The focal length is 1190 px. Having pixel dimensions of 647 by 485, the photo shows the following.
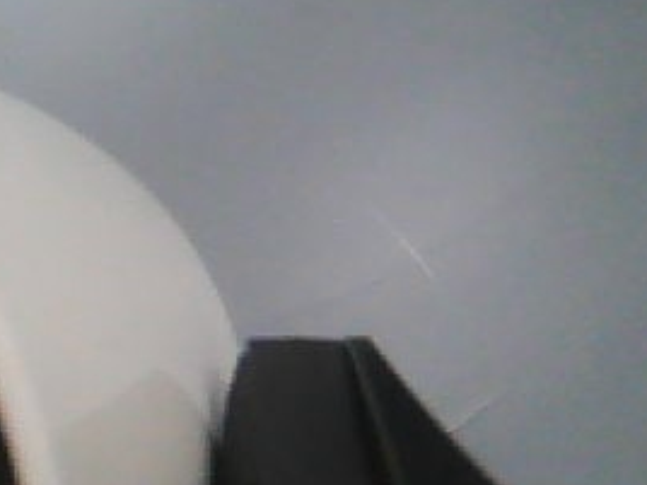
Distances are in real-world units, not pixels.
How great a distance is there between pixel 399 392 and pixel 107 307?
28mm

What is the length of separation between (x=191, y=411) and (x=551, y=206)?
1.439 metres

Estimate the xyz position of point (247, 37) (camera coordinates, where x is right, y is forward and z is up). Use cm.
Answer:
(-10.7, 169.3, 29.5)

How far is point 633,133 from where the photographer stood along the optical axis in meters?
1.622

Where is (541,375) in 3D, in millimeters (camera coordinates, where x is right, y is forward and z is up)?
(232, 1347, -139)

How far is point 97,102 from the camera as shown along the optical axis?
1.575 meters

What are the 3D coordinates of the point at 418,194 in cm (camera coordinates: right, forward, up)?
(11.9, 151.4, 6.2)

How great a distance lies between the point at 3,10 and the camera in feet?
5.557

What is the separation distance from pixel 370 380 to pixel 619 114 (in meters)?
1.591

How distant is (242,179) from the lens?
1503mm

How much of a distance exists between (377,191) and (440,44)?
321 millimetres

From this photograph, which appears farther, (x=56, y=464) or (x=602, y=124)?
(x=602, y=124)

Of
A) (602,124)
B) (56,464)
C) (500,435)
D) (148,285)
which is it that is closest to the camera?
(56,464)

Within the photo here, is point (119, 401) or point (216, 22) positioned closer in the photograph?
point (119, 401)

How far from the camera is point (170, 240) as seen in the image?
0.142 metres

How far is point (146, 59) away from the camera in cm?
164.3

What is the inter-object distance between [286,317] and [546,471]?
12.36 inches

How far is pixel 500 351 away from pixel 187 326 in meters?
1.262

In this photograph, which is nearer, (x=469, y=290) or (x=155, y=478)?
(x=155, y=478)

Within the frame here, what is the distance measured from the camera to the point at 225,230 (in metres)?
1.443

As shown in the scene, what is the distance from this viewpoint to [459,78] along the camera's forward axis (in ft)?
5.474

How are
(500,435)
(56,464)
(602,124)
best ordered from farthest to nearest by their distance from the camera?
(602,124) > (500,435) > (56,464)

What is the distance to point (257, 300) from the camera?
137.6 cm
